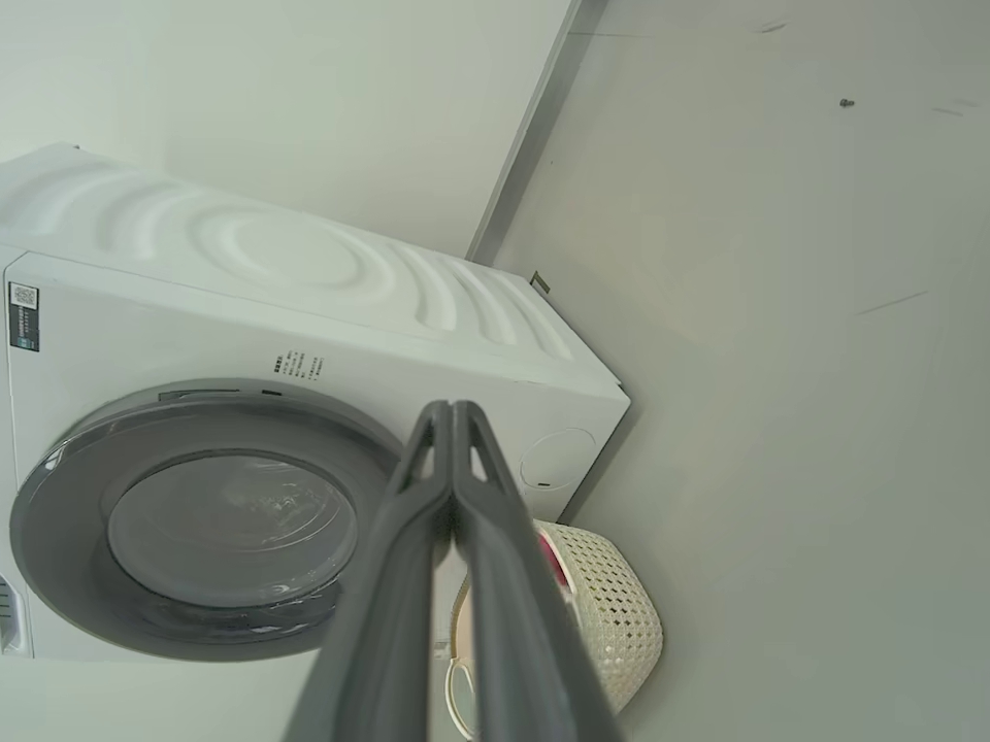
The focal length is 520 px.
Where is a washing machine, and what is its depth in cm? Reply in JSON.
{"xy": [166, 351], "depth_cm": 46.0}
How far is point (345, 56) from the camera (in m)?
0.83
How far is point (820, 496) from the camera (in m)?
0.43
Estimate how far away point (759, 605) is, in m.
0.45
